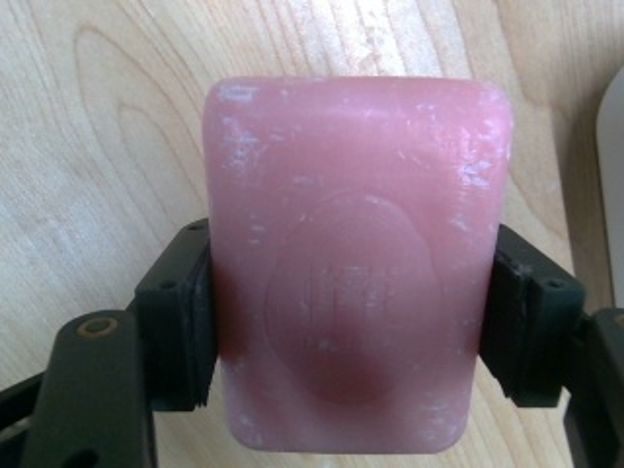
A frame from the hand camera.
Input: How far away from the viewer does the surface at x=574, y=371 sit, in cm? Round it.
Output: Roughly 7 centimeters from the viewpoint.
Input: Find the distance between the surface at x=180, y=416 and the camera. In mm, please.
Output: 162 millimeters, roughly.
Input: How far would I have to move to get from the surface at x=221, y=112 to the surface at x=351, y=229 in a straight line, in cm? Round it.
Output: My estimate is 3 centimeters.
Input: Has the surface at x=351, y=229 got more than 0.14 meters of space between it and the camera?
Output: No.
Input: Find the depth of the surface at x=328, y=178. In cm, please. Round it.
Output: 7 centimeters.
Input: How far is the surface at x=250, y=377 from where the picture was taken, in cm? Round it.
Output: Estimated at 9 centimeters.
